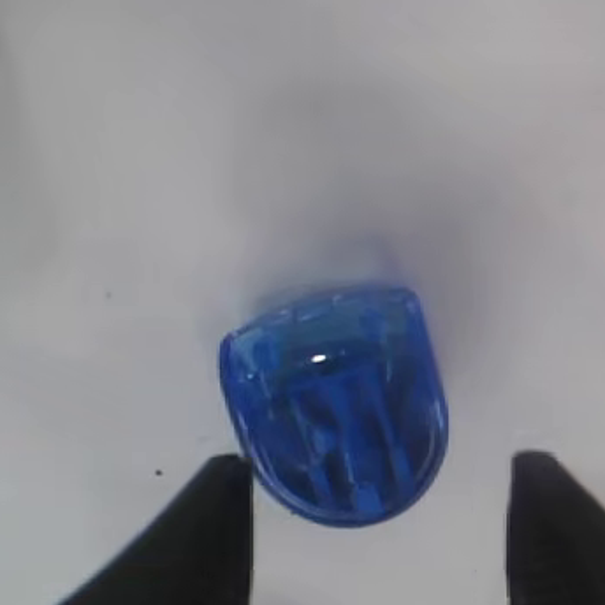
Measured across, the blue pencil sharpener comes to 36 mm.
Relative to the camera, the blue pencil sharpener sits at a depth of 146 mm.
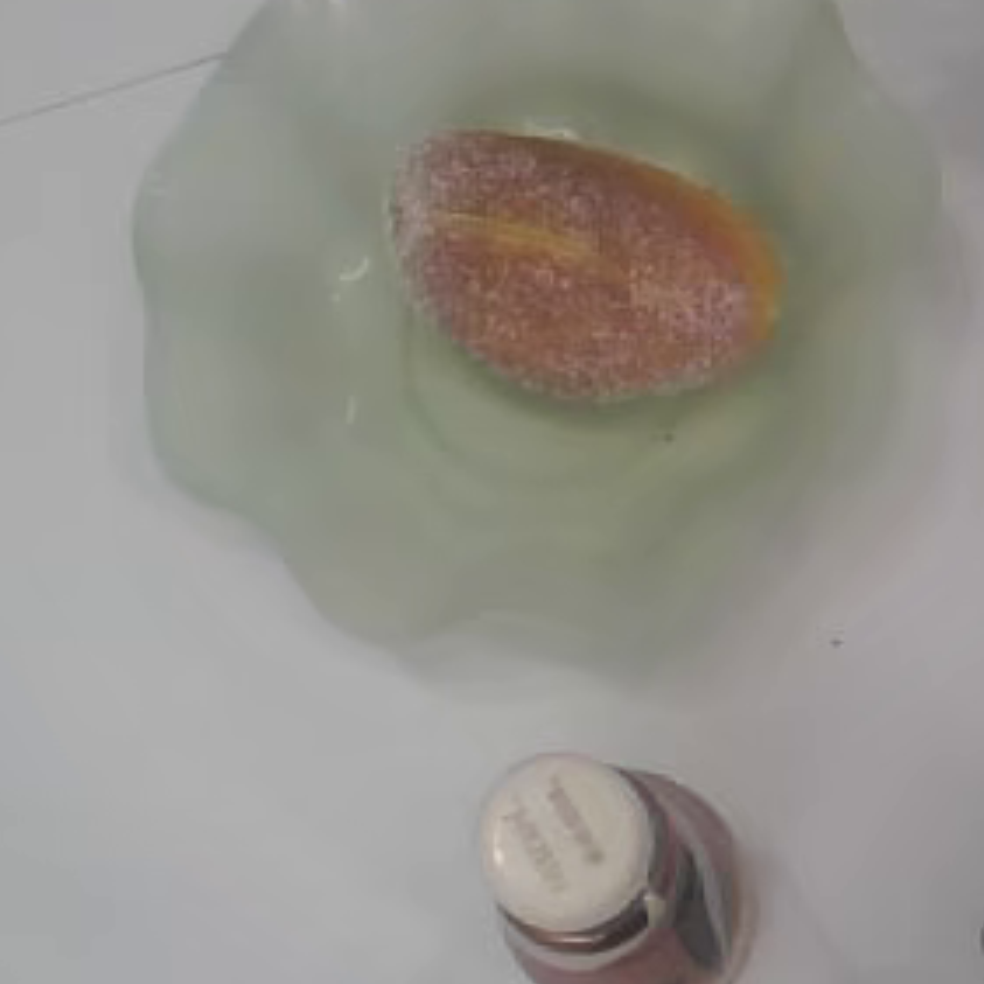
Measured across, the bread comes to 66 mm.
Relative to the camera, the bread sits at a depth of 448 mm.
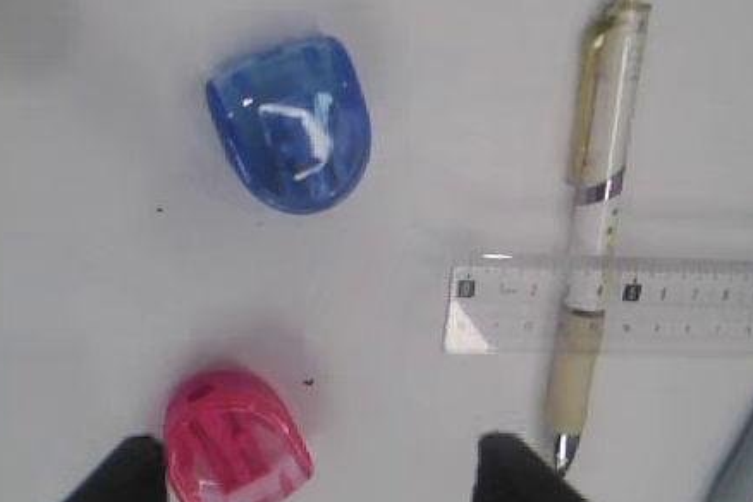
Measured across, the blue sharpener @ (x=293, y=121) comes to 36 mm.
Relative to the camera, the red pencil sharpener @ (x=238, y=449) sits at a depth of 226 mm.
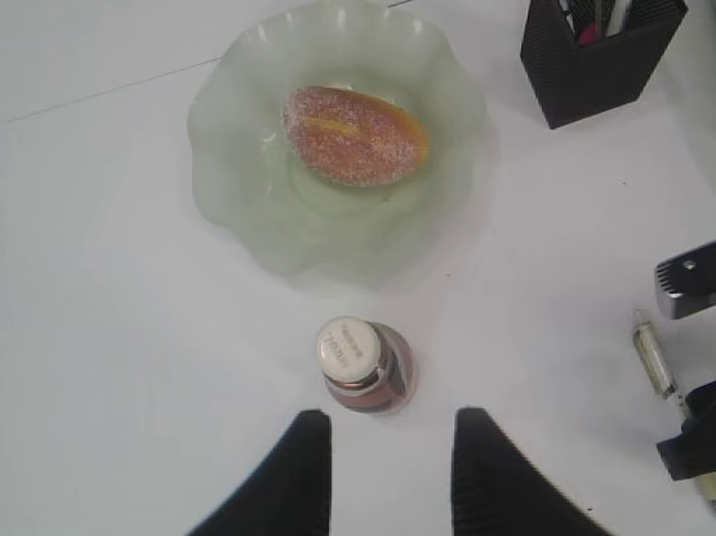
Relative to the camera, the bread sits at a depth of 448 mm.
